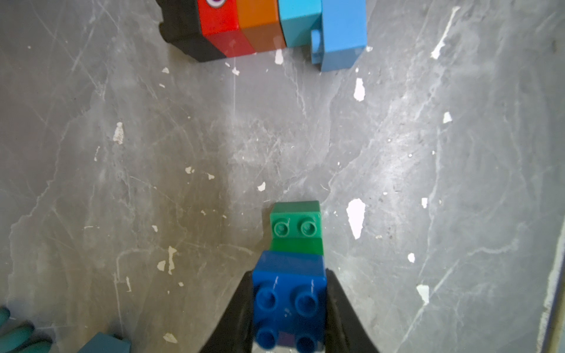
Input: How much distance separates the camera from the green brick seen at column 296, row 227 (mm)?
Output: Around 116 millimeters.
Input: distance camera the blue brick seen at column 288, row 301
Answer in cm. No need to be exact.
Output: Around 8 centimeters.
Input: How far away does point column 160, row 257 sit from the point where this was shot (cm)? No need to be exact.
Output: Around 16 centimeters.
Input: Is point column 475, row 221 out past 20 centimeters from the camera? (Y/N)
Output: N.
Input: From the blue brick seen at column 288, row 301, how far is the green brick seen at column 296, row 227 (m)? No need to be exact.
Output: Around 0.04 meters.
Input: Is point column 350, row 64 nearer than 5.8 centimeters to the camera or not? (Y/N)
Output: N.
